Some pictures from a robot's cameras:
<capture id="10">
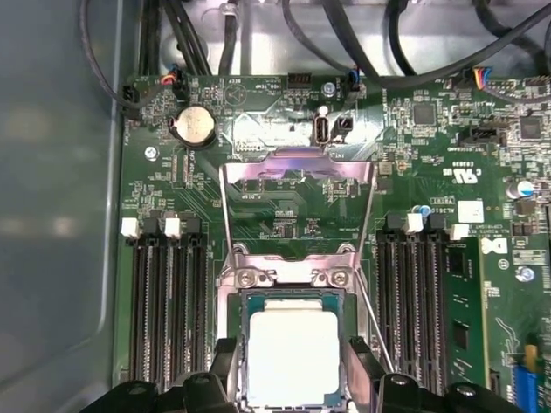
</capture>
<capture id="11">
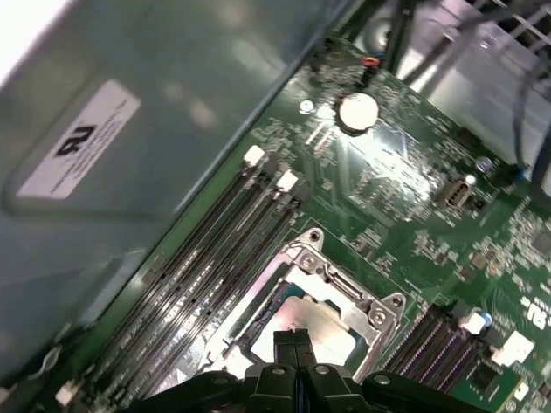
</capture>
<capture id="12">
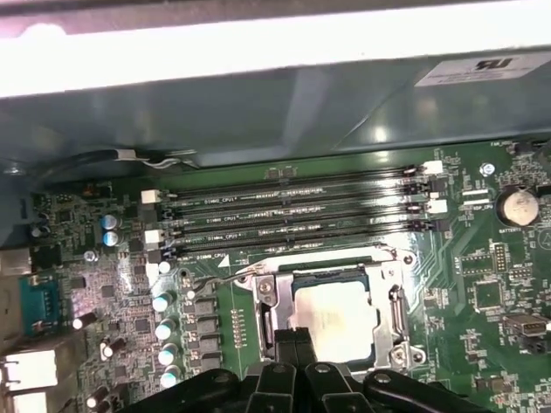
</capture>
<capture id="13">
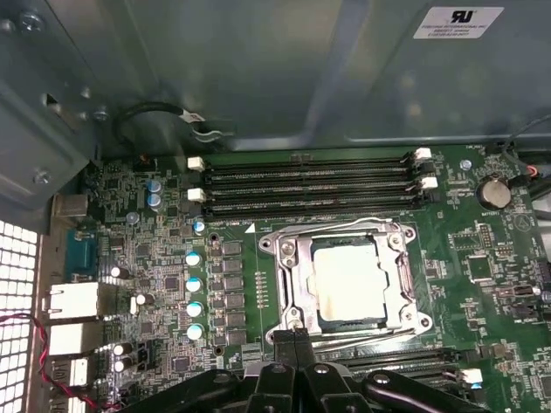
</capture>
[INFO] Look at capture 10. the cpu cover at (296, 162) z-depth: 18 cm.
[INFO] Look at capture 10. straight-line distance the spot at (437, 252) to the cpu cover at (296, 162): 8 cm.
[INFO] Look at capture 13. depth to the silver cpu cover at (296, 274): 21 cm.
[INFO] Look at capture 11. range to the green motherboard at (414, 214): 19 cm.
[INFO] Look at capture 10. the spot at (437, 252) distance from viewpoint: 17 cm.
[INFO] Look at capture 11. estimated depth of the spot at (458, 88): 20 cm.
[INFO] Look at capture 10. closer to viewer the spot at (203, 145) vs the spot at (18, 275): The spot at (18, 275).
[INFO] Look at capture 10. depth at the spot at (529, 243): 18 cm.
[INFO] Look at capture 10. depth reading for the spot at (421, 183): 18 cm.
